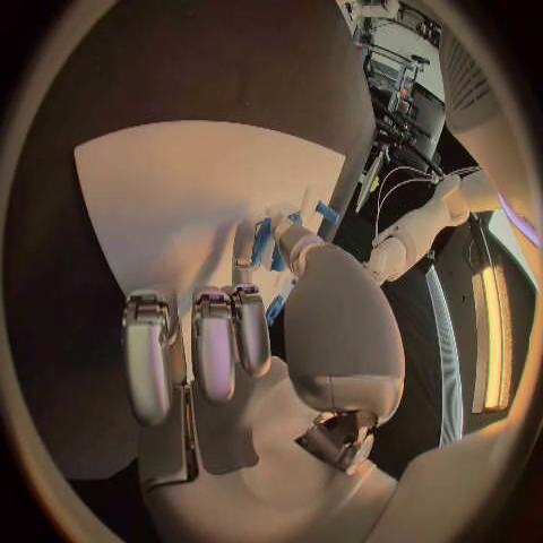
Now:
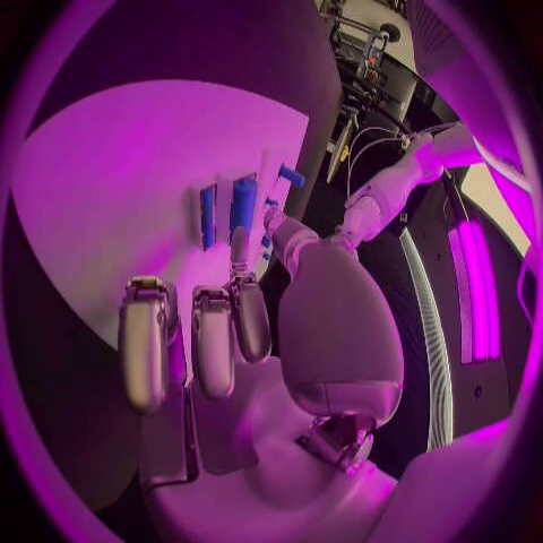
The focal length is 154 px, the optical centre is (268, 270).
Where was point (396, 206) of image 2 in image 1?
[422, 247]
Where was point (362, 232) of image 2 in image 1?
[387, 272]
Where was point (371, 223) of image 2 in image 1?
[397, 264]
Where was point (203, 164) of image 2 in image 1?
[254, 202]
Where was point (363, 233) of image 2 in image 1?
[388, 273]
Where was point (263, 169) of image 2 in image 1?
[301, 205]
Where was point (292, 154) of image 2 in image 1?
[327, 191]
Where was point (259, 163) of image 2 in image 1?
[297, 201]
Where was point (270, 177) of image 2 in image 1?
[307, 212]
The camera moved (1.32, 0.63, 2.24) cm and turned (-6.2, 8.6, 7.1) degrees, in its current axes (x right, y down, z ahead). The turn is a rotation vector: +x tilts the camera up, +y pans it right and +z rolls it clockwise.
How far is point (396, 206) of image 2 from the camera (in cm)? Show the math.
Same point in image 1: (422, 247)
Lens distortion: too large to triangulate
Estimated depth ~ 32.1 cm
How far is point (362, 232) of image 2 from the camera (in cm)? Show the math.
Same point in image 1: (387, 272)
Lens distortion: too large to triangulate
Estimated depth ~ 33.9 cm
